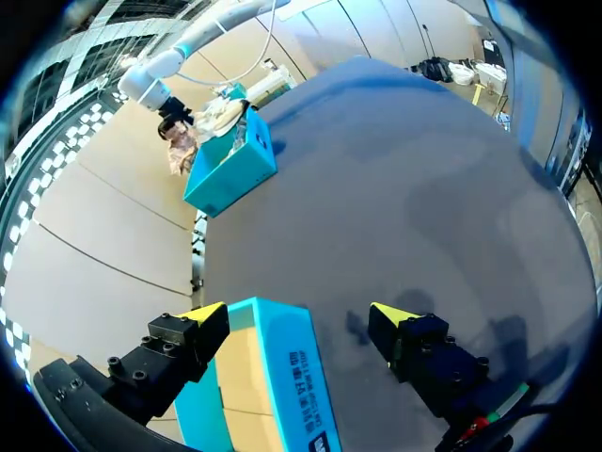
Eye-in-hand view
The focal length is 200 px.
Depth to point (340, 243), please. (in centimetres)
approximately 38.0 centimetres
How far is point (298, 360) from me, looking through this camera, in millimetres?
approximately 250 millimetres
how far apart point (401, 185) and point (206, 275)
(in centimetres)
approximately 58.8 centimetres
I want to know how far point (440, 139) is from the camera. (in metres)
approximately 0.340 metres
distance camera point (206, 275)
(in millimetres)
approximately 568 millimetres
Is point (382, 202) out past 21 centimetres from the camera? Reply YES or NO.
YES
